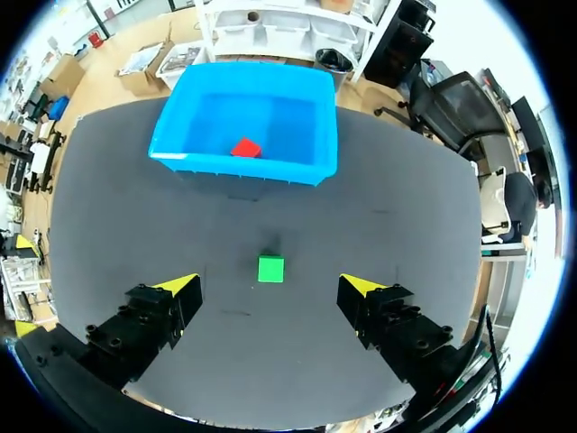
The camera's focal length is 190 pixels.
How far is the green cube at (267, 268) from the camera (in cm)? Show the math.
True size ≈ 3.0 cm
Edges: (258, 268), (283, 268)
Size in the image = 283 - 258 = 25 px
Distance from the camera = focal length · true size / size in the image = 190 · 3.0 / 25 = 22.8 cm
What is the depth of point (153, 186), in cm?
24.7
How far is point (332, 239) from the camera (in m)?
0.25
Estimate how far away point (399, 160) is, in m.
0.28
